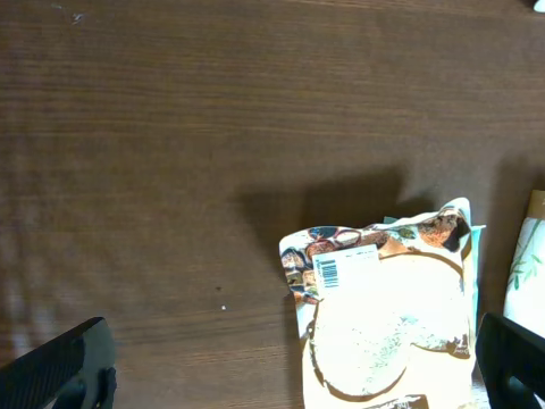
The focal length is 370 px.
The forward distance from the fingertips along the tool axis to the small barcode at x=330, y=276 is 0.16 meters.
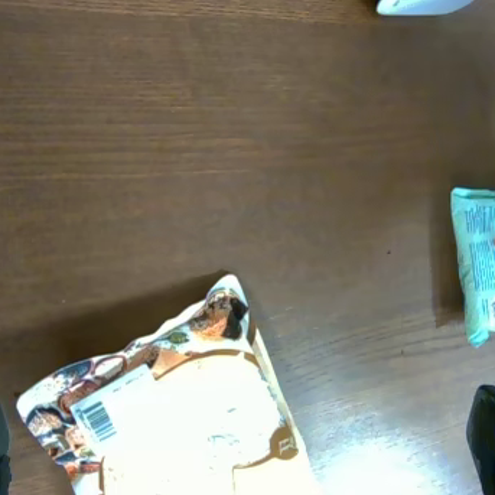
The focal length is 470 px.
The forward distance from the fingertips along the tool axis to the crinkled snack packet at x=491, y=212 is 0.28 meters.
